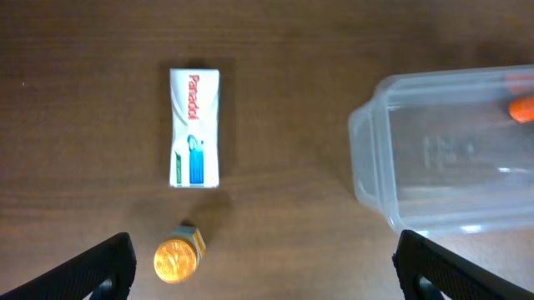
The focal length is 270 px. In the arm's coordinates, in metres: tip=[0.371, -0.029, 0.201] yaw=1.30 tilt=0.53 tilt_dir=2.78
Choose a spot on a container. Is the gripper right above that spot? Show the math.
Container: at (442, 147)
Spot straight below the gripper: (256, 193)
Offset right in the image ≈ 0.225 m
Offset up in the image ≈ 0.057 m
Image right, in the arm's axes = (cos(yaw), sin(yaw)) = (cos(1.30), sin(1.30)) = (0.267, 0.964)
Image up, in the arm's axes = (-sin(yaw), cos(yaw)) = (-0.964, 0.267)
Move = offset right · image right + offset up · image up = 0.225 · (0.267, 0.964) + 0.057 · (-0.964, 0.267) = (0.005, 0.232) m
New position = tip + move = (0.371, -0.029) + (0.005, 0.232) = (0.376, 0.203) m
Length of the move = √(0.005² + 0.232²) = 0.232 m
Lined up (within 0.02 m)? 0.232 ≥ 0.02, so no
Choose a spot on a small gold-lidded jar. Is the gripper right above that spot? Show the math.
Small gold-lidded jar: at (180, 251)
Spot straight below the gripper: (256, 193)
Offset right in the image ≈ -0.069 m
Offset up in the image ≈ -0.049 m
Image right, in the arm's axes = (cos(yaw), sin(yaw)) = (cos(1.30), sin(1.30)) = (0.267, 0.964)
Image up, in the arm's axes = (-sin(yaw), cos(yaw)) = (-0.964, 0.267)
Move = offset right · image right + offset up · image up = -0.069 · (0.267, 0.964) + (-0.049) · (-0.964, 0.267) = (0.029, -0.080) m
New position = tip + move = (0.371, -0.029) + (0.029, -0.080) = (0.400, -0.109) m
Length of the move = √(0.029² + (-0.080)²) = 0.085 m
Lined up (within 0.02 m)? 0.085 ≥ 0.02, so no
